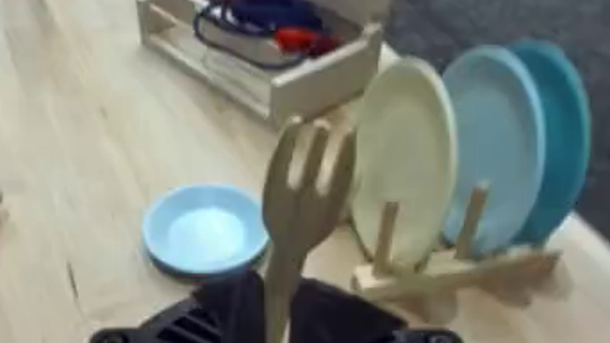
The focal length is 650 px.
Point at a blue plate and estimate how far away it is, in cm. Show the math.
Position in the image: (555, 74)
Edges: (549, 42), (554, 232)
Size in pixels = sqrt((554 - 549)^2 + (232 - 42)^2) = 190 px
True size ≈ 9.8 cm
Depth = focal length * true size / size in pixels = 650 * 9.8 / 190 = 33.5 cm
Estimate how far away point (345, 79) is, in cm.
50.8
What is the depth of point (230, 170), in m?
0.456
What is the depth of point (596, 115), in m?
2.077
